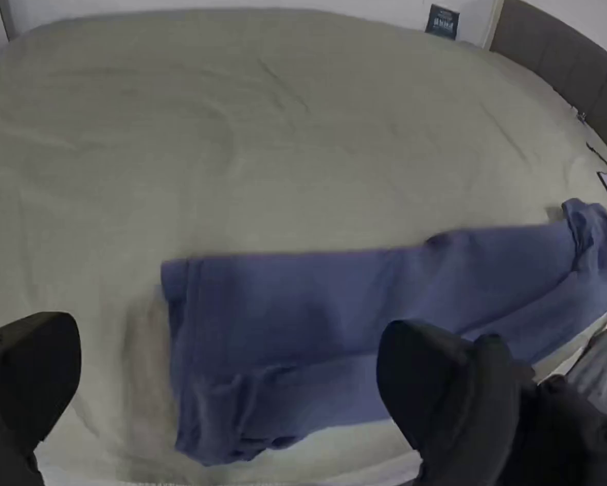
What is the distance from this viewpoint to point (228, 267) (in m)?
0.221

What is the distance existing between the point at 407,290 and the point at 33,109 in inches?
21.37

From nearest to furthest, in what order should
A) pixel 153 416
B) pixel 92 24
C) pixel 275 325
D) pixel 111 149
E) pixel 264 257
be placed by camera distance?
pixel 153 416 < pixel 275 325 < pixel 264 257 < pixel 111 149 < pixel 92 24

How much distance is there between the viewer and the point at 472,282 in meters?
0.261

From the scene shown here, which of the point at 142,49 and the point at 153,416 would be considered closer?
the point at 153,416

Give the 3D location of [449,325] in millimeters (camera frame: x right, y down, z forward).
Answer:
(129, 74, 237)

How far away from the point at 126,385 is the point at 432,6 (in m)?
1.513

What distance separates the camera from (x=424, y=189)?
1.069 ft

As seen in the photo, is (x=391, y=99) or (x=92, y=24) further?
(x=92, y=24)

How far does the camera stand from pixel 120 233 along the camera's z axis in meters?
0.215

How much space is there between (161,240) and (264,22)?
0.723 meters

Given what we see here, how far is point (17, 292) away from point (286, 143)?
31.3 centimetres

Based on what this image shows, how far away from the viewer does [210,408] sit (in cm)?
16.3

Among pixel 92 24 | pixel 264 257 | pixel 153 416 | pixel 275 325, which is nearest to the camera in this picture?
pixel 153 416

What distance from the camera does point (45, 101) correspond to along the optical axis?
0.944 feet

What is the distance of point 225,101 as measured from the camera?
1.138 ft

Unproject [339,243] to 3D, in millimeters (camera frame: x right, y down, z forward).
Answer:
(32, 1, 261)

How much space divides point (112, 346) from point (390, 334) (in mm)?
178

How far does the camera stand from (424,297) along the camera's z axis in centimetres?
24.5

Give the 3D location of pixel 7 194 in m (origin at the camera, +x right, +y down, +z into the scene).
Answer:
(-0.311, -0.036, 0.196)

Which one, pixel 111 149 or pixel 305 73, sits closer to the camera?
pixel 111 149

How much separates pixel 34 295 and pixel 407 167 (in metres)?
0.407

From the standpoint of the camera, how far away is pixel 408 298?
0.794ft
